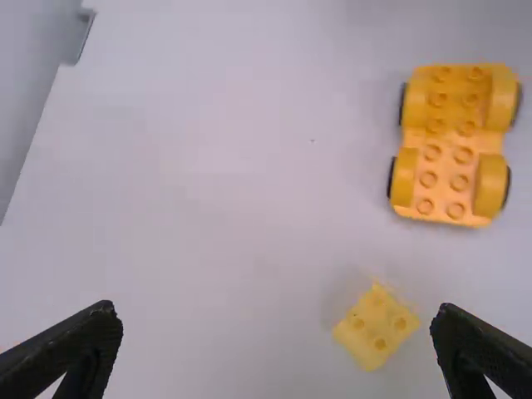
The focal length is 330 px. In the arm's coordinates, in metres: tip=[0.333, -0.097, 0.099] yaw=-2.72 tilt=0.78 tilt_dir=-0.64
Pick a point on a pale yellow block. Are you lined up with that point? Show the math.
Pale yellow block: pixel (376, 326)
Spot straight below the gripper: (362, 292)
Gap right in the picture ≈ 0.011 m
Gap up in the picture ≈ -0.017 m
Picture right, in the arm's axes = (cos(yaw), sin(yaw)) = (cos(-2.72), sin(-2.72)) = (-0.912, -0.409)
Picture up, in the arm's axes = (-sin(yaw), cos(yaw)) = (0.409, -0.912)
Move = gap right * picture right + gap up * picture up = 0.011 * (-0.912, -0.409) + (-0.017) * (0.409, -0.912) = (-0.017, 0.011) m
New position = tip + move = (0.333, -0.097) + (-0.017, 0.011) = (0.316, -0.086) m
Distance to move = sqrt((-0.017)^2 + 0.011^2) = 0.02025 m
Lined up (within 0.02 m)? 0.02025 >= 0.02, so no
